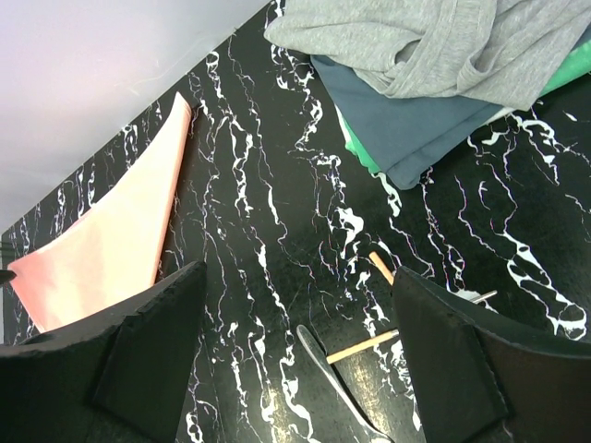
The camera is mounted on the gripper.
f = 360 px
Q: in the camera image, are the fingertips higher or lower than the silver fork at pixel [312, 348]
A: Higher.
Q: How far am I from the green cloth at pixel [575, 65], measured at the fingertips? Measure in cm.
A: 31 cm.
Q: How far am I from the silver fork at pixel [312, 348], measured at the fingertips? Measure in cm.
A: 28 cm.
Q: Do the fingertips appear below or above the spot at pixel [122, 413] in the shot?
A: Above.
